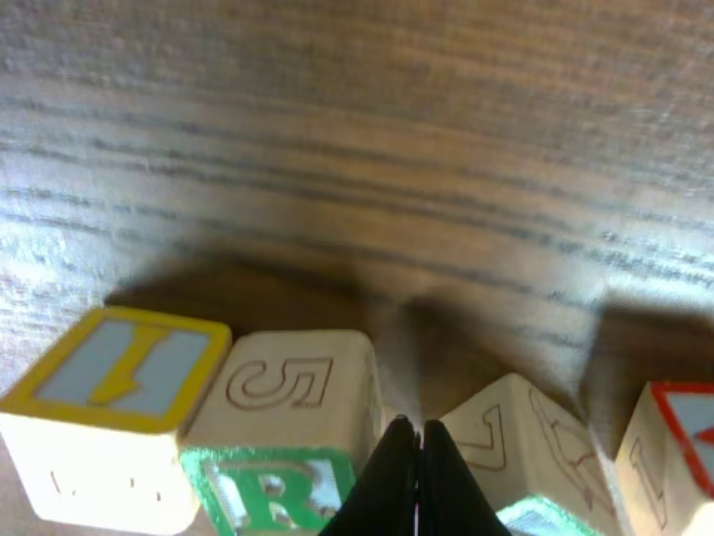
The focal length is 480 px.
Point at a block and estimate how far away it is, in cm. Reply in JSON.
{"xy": [97, 408], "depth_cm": 8.1}
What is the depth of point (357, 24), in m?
0.073
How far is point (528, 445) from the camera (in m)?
0.091
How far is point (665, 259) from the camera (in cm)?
9.3
